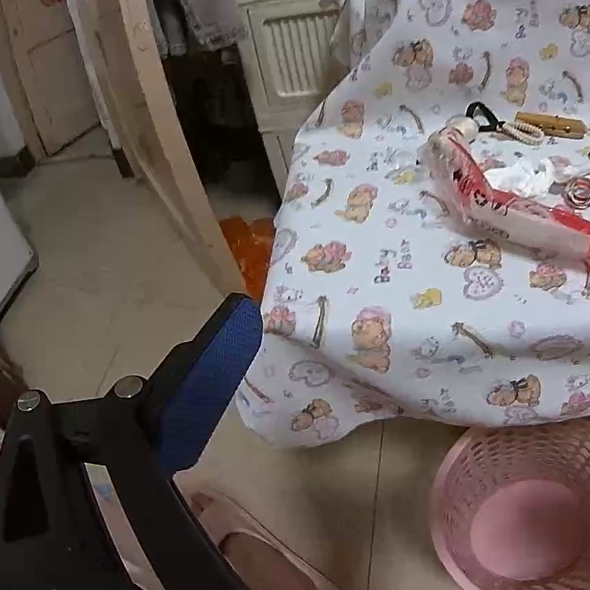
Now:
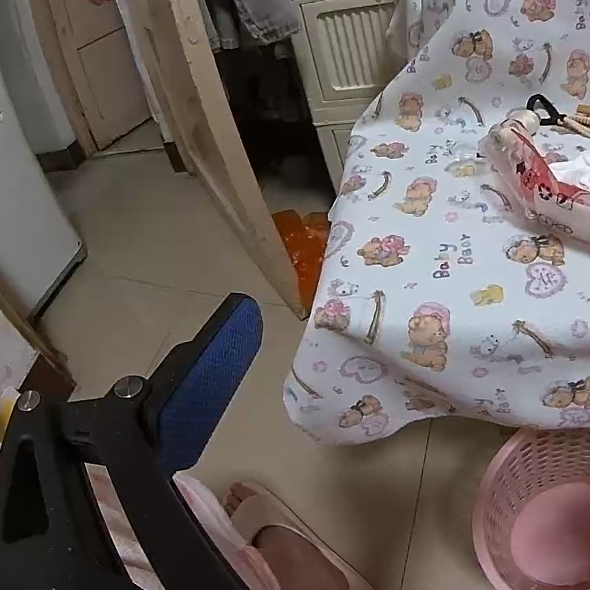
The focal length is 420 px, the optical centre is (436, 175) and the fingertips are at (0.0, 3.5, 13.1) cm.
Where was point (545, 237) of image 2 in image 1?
[482, 242]
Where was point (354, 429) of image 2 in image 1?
[306, 432]
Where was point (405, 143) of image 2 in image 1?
[347, 151]
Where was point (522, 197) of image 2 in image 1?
[459, 203]
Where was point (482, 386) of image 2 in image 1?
[426, 387]
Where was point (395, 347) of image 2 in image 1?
[340, 350]
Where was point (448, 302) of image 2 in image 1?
[389, 305]
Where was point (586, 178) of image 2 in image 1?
[522, 184]
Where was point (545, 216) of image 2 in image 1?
[482, 221]
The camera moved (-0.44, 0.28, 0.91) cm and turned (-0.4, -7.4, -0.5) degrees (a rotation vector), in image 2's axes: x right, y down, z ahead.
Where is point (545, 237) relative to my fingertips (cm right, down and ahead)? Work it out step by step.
In image 1: (482, 242)
Lens distortion: small
With the camera's turn undone = (482, 242) rotated by (0.4, 7.4, 0.5) degrees = (537, 241)
Shift in x = 537 − 545 = -8 px, too small to triangulate
Estimated depth ≈ 26.5 cm
Right of the camera ≈ 7.1 cm
Down from the camera ≈ 4.1 cm
From the fingertips = (right, down, depth) − fingertips = (7.1, 4.1, 26.5) − (0.0, 3.5, 13.1) = (7.1, 0.6, 13.4) cm
Is that point where the fingertips would close? no
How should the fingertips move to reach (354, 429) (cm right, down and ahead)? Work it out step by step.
In image 1: (306, 432)
Lens distortion: too large to triangulate
Estimated depth ≈ 27.6 cm
Right of the camera ≈ -6.3 cm
Down from the camera ≈ 19.5 cm
From the fingertips = (right, down, depth) − fingertips = (-6.3, 19.5, 27.6) − (0.0, 3.5, 13.1) = (-6.3, 16.0, 14.5) cm
Is that point where the fingertips would close? no
